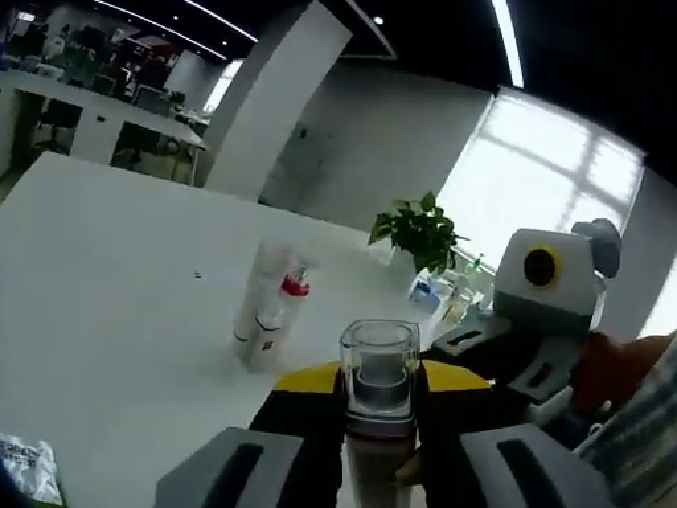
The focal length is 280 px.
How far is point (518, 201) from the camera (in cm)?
228.7
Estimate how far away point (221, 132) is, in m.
2.27
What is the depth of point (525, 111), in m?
2.32
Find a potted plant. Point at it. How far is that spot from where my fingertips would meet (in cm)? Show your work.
Where the fingertips would meet: pixel (370, 343), depth ≈ 12.4 cm
Potted plant: pixel (418, 228), depth ≈ 107.7 cm
Ahead = object depth - fingertip depth = 107.7 - 12.4 = 95.3 cm
Right of the fingertips ≈ 16.5 cm
Down from the fingertips ≈ -8.0 cm
Distance = sqrt(ahead^2 + right^2 + down^2) = sqrt(95.3^2 + 16.5^2 + (-8.0)^2) = 97.0 cm
